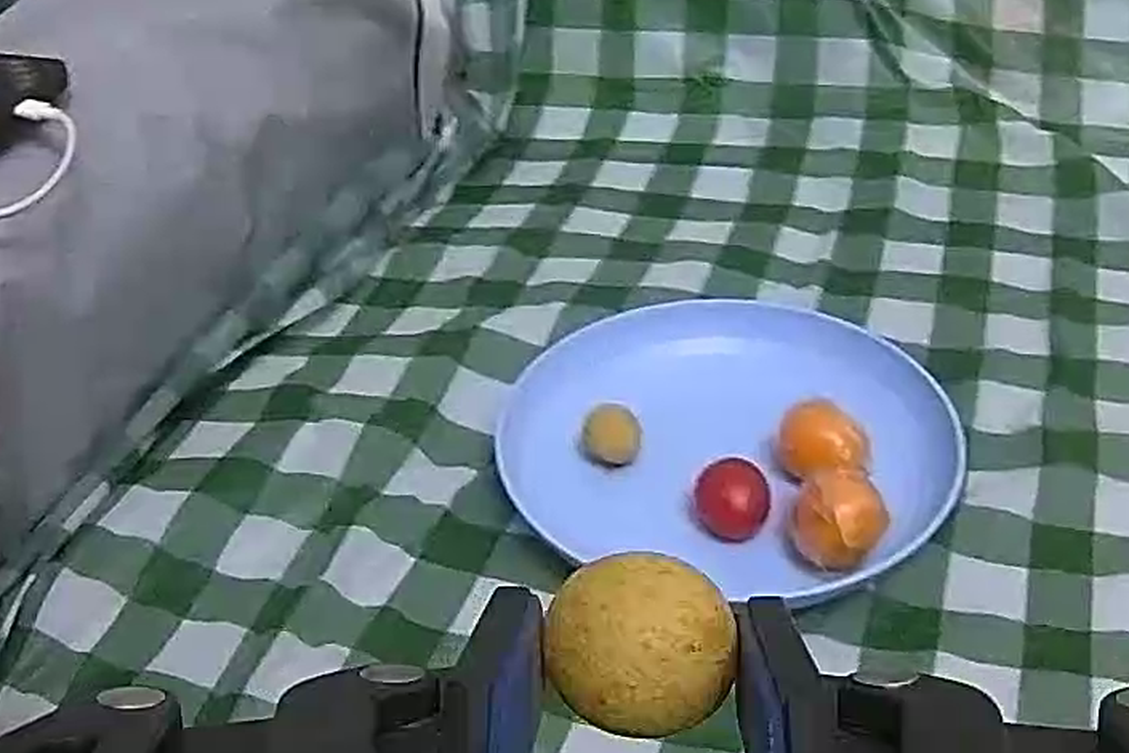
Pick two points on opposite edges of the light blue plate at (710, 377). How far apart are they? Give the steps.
Physical size ≈ 19.9 cm
Edges: (510, 391), (955, 501)
Apparent size = √((955 − 510)² + (501 − 391)²) = 458 px
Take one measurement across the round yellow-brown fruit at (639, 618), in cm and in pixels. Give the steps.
Physical size ≈ 2.2 cm
Edges: (639, 553), (639, 736)
Apparent size = 736 − 553 = 183 px
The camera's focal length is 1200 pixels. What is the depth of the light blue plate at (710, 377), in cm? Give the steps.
Distance from the camera = focal length × physical size / apparent size = 1200 × 19.9 / 458 = 52.1 cm
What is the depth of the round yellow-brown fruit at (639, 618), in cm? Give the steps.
Distance from the camera = focal length × physical size / apparent size = 1200 × 2.2 / 183 = 14.4 cm
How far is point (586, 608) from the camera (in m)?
0.14
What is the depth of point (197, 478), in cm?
50.1
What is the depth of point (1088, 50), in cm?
72.1
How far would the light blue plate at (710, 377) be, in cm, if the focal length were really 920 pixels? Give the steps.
Distance from the camera = focal length × physical size / apparent size = 920 × 19.9 / 458 = 40.0 cm
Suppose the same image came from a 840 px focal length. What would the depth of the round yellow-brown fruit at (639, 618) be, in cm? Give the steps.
Distance from the camera = focal length × physical size / apparent size = 840 × 2.2 / 183 = 10.1 cm
